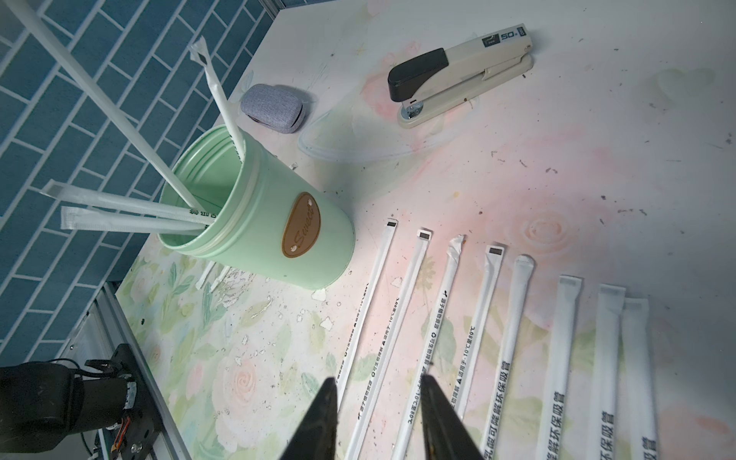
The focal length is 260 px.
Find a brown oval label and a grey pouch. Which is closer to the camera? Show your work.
Brown oval label: at (303, 224), depth ≈ 23.4 cm
Grey pouch: at (269, 104), depth ≈ 43.5 cm
Comparison: 23.4 < 43.5
Closer to the camera: brown oval label
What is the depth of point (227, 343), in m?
0.357
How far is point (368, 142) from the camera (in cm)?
35.5
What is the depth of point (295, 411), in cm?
28.0
